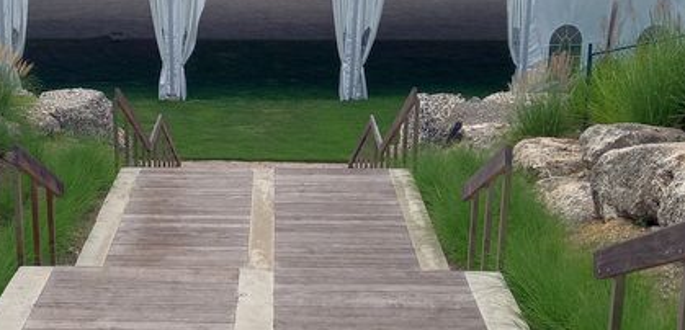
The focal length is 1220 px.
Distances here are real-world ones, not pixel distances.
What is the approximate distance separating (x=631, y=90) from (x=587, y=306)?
4568 millimetres

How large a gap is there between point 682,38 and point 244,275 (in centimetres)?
483

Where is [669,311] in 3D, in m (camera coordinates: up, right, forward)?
(-0.56, 1.26, 4.95)

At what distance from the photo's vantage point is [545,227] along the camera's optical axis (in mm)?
6863

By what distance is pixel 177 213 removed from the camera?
8.27 metres

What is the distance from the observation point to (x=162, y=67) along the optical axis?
20425 mm

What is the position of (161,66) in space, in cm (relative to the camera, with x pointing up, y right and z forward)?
(185, -340, 2269)

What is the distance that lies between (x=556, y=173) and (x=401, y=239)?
5.22ft

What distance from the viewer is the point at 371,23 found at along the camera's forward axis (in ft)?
65.1

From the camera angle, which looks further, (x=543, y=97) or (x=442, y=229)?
(x=543, y=97)

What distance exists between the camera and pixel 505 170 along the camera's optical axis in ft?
20.3

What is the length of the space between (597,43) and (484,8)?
1040cm

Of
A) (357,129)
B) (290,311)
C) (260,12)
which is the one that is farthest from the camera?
(260,12)

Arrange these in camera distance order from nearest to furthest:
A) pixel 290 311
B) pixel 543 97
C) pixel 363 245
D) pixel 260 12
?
pixel 290 311 < pixel 363 245 < pixel 543 97 < pixel 260 12

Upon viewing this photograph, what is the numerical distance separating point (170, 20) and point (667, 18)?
10.5 m

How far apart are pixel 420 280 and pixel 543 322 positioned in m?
0.99

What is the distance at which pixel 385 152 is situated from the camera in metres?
11.9

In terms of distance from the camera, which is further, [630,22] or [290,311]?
[630,22]

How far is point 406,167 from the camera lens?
11.0 meters

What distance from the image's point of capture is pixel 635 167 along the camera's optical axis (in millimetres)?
7206

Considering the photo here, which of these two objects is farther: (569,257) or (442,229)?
(442,229)

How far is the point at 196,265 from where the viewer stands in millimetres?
6915

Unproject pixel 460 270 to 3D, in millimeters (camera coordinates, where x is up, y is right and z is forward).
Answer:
(-576, 638, 6859)
